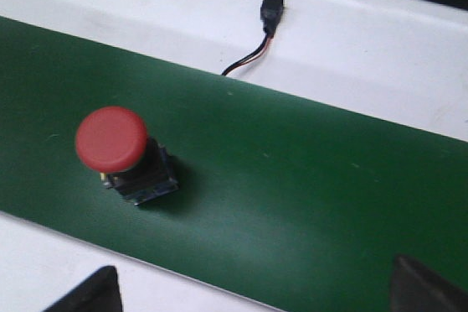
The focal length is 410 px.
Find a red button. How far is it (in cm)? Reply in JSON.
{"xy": [111, 138], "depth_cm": 21.0}
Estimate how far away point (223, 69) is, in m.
0.392
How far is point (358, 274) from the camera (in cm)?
26.3
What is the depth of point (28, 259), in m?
0.349
